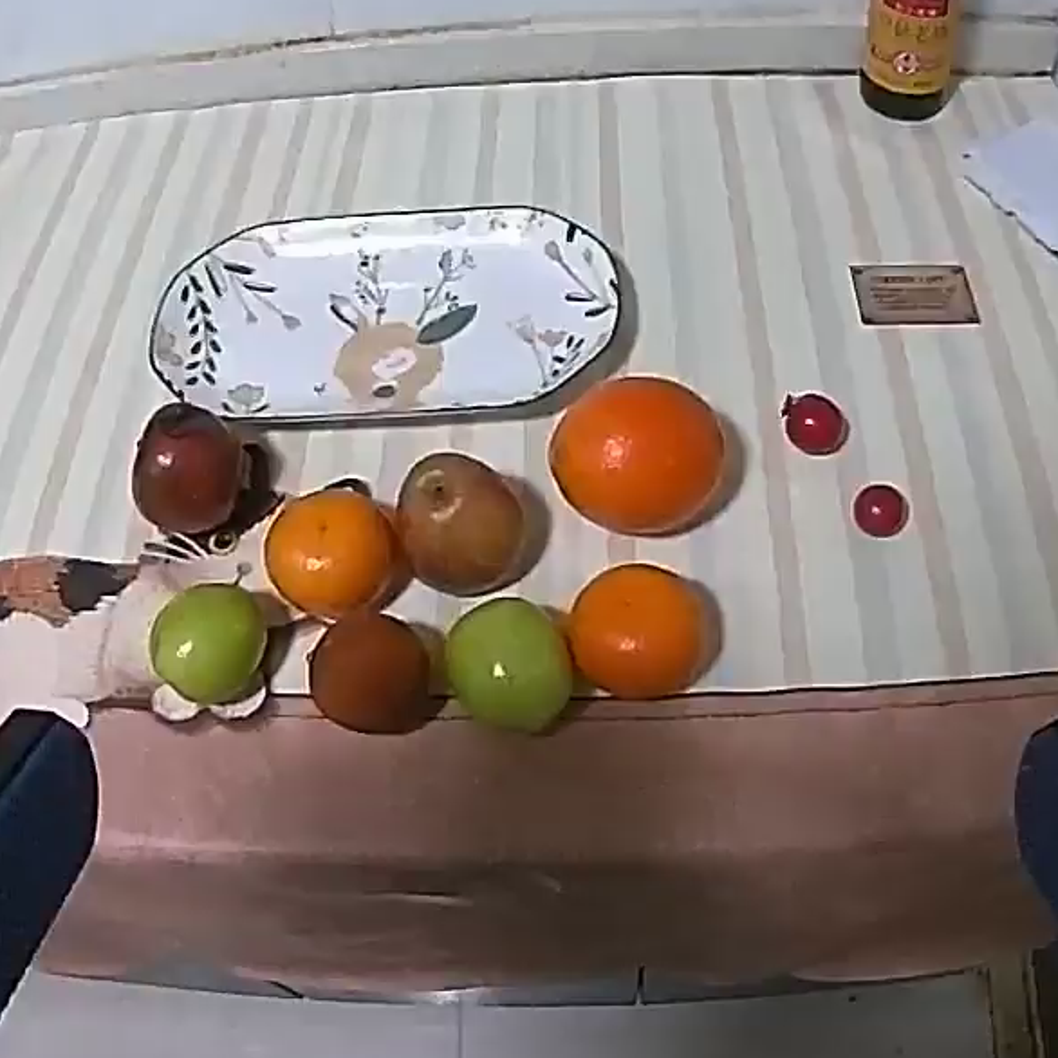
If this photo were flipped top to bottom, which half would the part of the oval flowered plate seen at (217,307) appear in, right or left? left
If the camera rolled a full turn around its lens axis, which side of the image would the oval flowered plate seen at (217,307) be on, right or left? left
